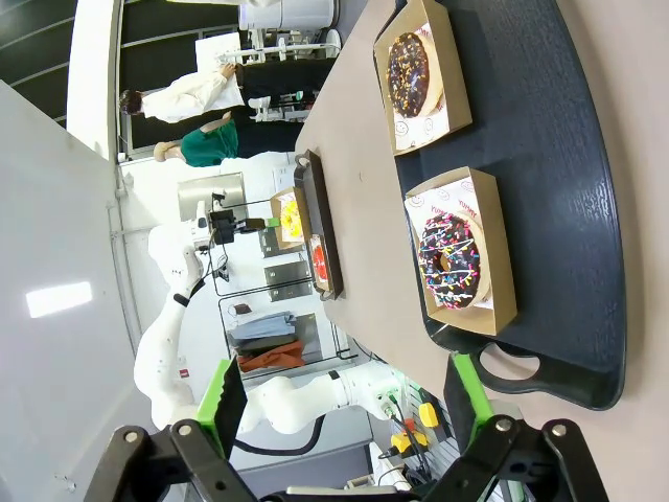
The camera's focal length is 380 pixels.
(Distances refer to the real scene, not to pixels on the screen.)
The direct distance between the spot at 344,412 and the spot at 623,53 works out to 4.8 m.
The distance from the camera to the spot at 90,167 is 3.3 m.
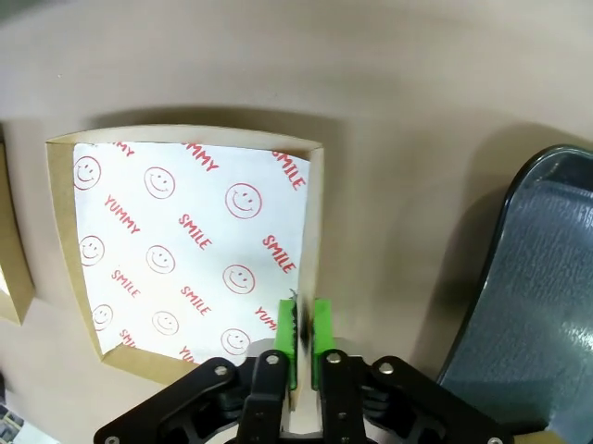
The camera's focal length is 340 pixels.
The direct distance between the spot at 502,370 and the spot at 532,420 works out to 0.1 m.
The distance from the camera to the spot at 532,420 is 0.2 m.
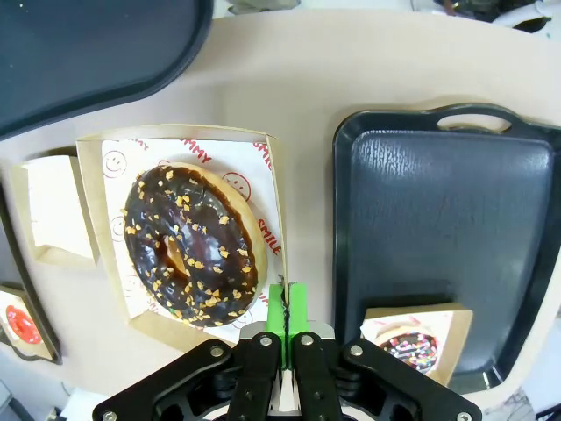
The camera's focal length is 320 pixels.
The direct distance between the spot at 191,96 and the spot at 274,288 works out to 0.2 m.
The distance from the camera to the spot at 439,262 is 0.3 m.
